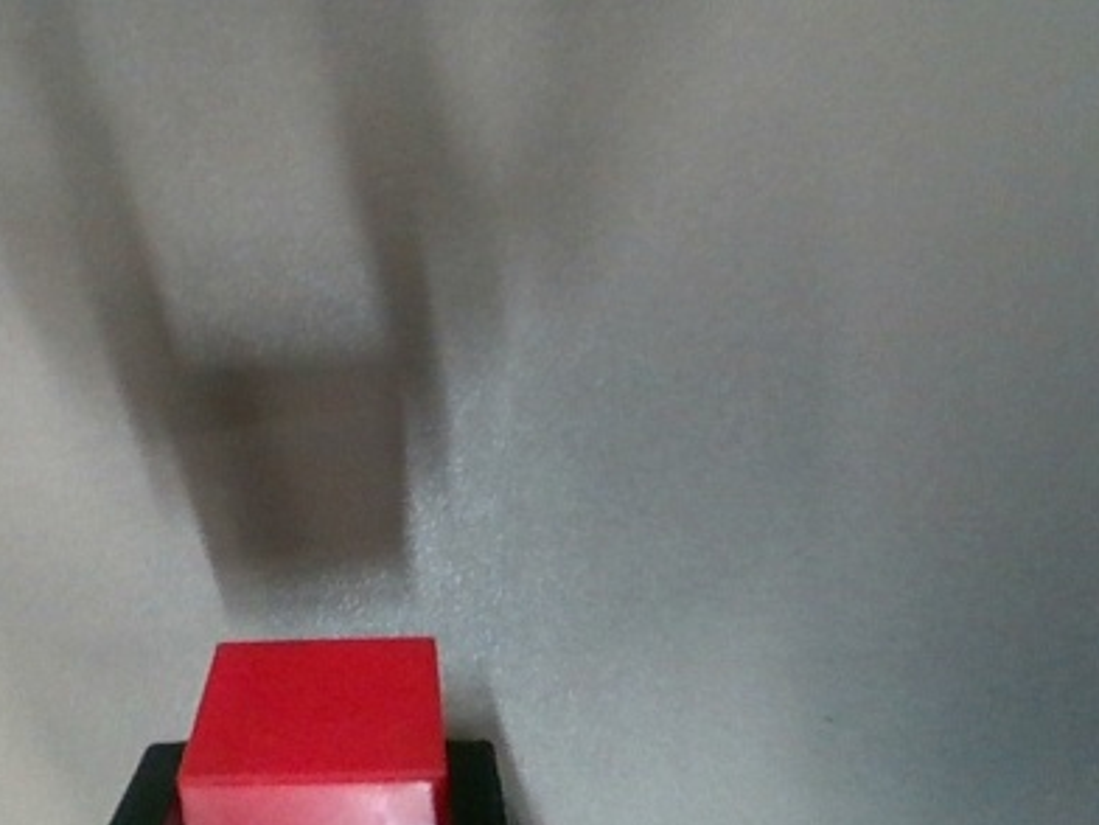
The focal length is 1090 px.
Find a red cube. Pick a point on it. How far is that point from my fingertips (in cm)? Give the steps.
Where the fingertips would meet: at (319, 798), depth ≈ 16.4 cm
Red cube: at (312, 778), depth ≈ 13.9 cm
Forward = object depth - fingertip depth = 13.9 - 16.4 = -2.5 cm
Right of the fingertips ≈ 0.1 cm
Down from the fingertips ≈ -1.2 cm
Distance = sqrt(forward^2 + right^2 + down^2) = sqrt((-2.5)^2 + 0.1^2 + (-1.2)^2) = 2.8 cm
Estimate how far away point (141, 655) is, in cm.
20.3
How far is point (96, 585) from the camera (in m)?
0.20
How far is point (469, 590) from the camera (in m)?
0.20
